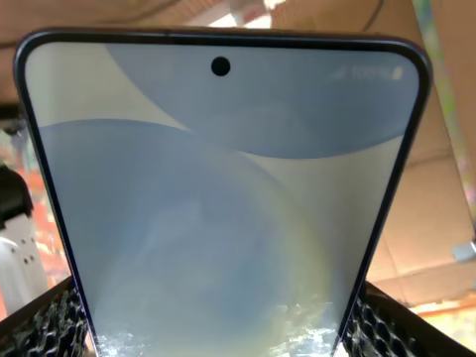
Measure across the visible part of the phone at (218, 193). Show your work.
True span ≈ 7.4 cm
Edges: (49, 192), (394, 195)
Span in pixels = √((394 − 49)² + (195 − 192)²) = 345 px
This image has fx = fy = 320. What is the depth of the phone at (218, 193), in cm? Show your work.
Distance = focal length × true span / span in pixels = 320 × 7.4 / 345 = 6.9 cm
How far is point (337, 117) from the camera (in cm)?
6.1
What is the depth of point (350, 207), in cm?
7.0
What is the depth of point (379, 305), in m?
0.077
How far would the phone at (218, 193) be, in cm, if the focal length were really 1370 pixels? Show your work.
Distance = focal length × true span / span in pixels = 1370 × 7.4 / 345 = 29.4 cm
